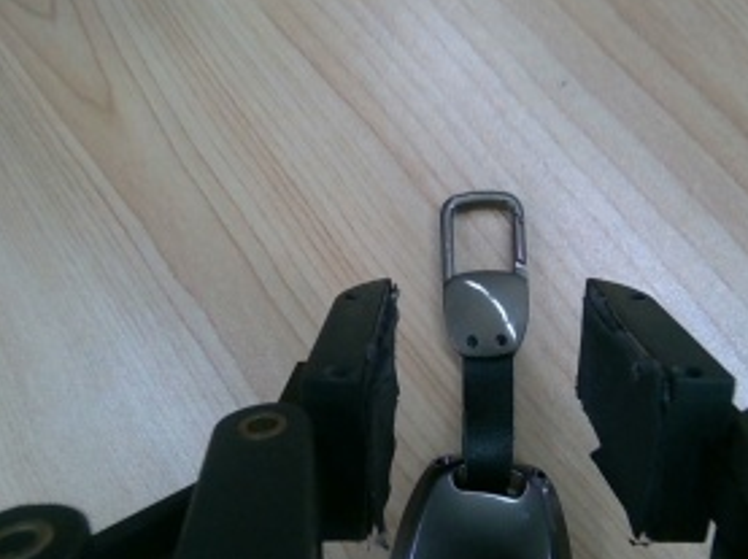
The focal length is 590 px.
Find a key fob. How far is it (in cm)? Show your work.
Pixel: (482, 552)
Opposite edges: (398, 537), (565, 537)
Apparent size = 565 - 398 = 167 px
Physical size ~ 3.5 cm
Depth = focal length * physical size / apparent size = 590 * 3.5 / 167 = 12.4 cm
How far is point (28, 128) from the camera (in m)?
0.173
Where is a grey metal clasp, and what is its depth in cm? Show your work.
Pixel: (484, 293)
Opposite edges: (481, 192), (488, 354)
Apparent size = sqrt((488 - 481)**2 + (354 - 192)**2) = 162 px
Physical size ~ 4.2 cm
Depth = focal length * physical size / apparent size = 590 * 4.2 / 162 = 15.3 cm
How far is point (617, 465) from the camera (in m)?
0.085
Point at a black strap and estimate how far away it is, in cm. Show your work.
Pixel: (490, 433)
Opposite edges: (487, 360), (487, 490)
Apparent size = 490 - 360 = 130 px
Physical size ~ 2.9 cm
Depth = focal length * physical size / apparent size = 590 * 2.9 / 130 = 13.2 cm
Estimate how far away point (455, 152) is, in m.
0.158
